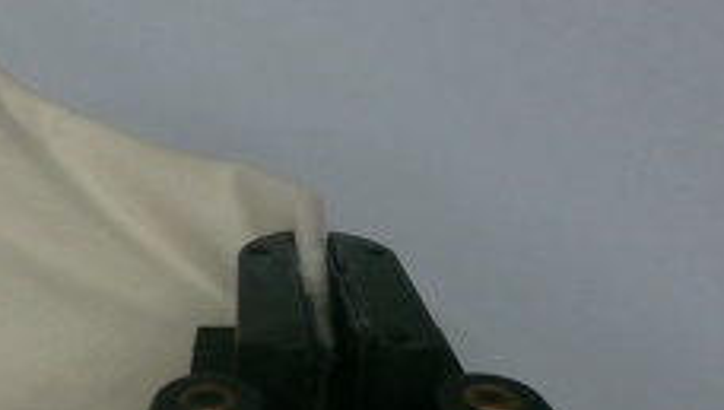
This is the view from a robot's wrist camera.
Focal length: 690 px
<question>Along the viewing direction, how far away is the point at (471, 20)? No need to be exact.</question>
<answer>18cm.</answer>
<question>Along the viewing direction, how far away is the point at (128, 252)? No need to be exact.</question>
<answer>11cm.</answer>
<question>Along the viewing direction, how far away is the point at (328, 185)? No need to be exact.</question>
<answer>15cm.</answer>
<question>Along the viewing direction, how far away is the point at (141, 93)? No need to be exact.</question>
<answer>14cm.</answer>
